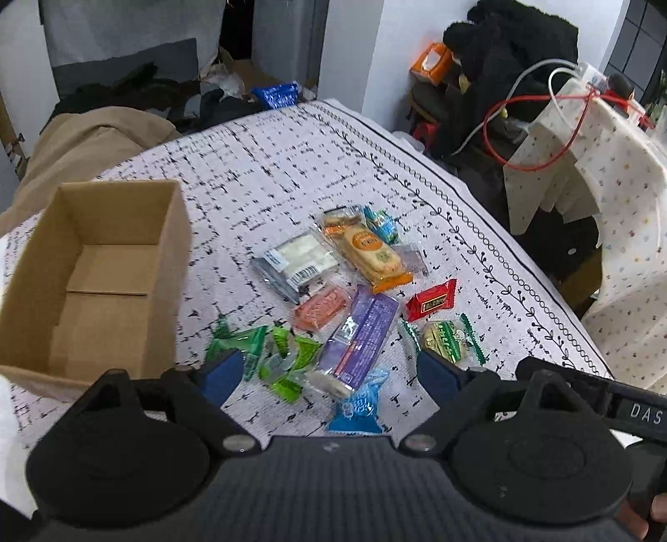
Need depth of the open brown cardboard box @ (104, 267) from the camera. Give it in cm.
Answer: 28.5 cm
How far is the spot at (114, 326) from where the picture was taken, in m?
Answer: 0.254 m
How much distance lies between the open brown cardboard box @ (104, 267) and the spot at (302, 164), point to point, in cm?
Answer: 30.3 cm
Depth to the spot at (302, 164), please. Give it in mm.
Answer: 432 mm
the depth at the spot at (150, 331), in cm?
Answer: 18.4 cm
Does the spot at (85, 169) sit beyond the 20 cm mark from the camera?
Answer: yep
